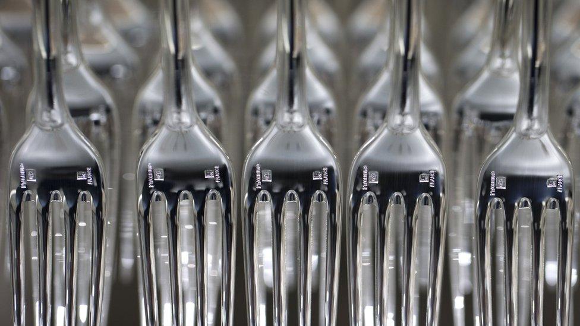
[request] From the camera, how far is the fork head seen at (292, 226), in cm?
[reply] 30.9 centimeters.
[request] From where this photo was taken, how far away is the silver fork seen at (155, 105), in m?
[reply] 0.331 meters.
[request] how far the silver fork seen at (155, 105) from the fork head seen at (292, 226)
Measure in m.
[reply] 0.056 meters.
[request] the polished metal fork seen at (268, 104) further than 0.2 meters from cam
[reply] Yes.
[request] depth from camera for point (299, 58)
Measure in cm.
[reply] 28.0 centimeters.
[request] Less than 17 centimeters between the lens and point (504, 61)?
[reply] No.
